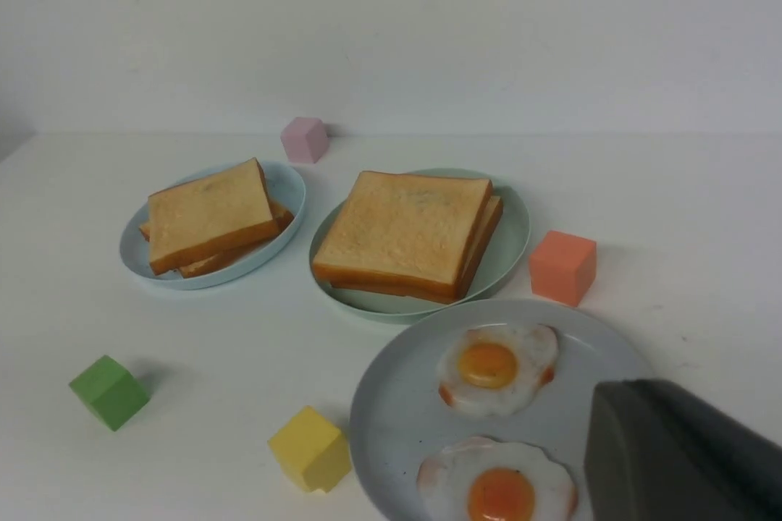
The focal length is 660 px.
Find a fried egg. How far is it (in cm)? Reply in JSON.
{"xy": [488, 480], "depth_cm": 38.2}
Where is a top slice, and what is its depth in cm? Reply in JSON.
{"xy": [211, 218], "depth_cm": 61.2}
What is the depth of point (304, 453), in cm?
39.3
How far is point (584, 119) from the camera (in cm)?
62.3
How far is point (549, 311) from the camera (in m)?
0.458
